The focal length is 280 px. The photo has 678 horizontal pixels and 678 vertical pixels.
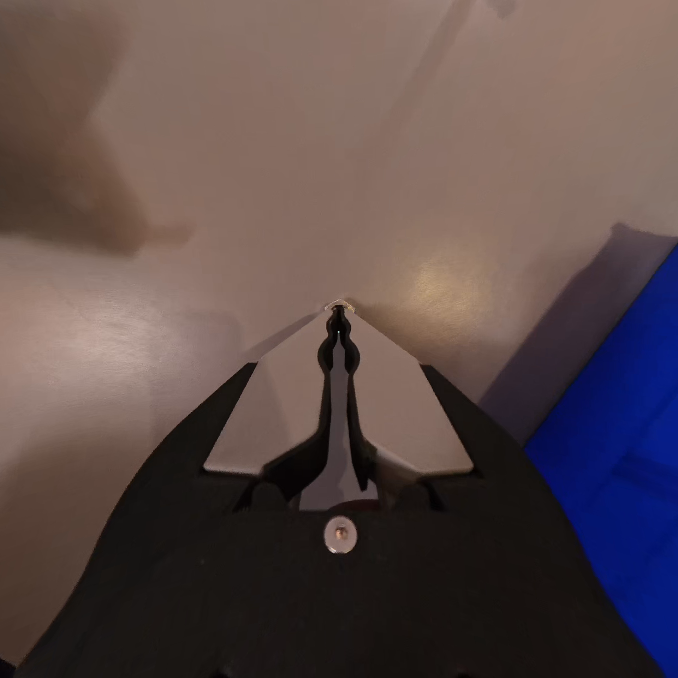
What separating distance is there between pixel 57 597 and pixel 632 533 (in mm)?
287

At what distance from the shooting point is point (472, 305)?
0.533 ft

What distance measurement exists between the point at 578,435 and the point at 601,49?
20.6 cm

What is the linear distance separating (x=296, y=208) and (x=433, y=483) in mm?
145

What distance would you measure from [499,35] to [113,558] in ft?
0.840

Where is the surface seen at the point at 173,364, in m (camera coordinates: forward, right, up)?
(0.159, -0.092, -0.014)

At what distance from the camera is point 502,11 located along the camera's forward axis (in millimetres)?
150

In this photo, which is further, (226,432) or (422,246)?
(422,246)

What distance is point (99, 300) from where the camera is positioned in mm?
154

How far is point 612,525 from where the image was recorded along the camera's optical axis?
0.105 m

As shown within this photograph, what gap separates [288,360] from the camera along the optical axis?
0.098 m

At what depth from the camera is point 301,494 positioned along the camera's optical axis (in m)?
0.167

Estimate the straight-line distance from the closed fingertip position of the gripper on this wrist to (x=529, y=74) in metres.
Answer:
0.164

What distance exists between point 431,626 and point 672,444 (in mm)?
126

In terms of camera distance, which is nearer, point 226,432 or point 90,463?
point 226,432

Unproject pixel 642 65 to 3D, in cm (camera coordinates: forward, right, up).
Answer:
(15.5, 16.5, 14.9)

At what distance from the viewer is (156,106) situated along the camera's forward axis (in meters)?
0.147

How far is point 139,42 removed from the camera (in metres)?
0.145

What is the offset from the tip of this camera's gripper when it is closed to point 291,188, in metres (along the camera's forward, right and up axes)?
(0.001, -0.025, 0.067)

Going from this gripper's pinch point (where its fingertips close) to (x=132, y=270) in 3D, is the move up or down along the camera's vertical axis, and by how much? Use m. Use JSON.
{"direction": "up", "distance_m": 0.022}

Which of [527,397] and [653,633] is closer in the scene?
[653,633]

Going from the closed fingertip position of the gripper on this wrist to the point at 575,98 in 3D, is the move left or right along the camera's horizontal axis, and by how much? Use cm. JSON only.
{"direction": "right", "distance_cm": 12.9}

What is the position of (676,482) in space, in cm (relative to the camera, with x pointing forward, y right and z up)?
(9.6, 11.4, -4.8)

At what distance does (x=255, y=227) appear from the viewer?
154 millimetres

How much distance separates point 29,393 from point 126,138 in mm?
147
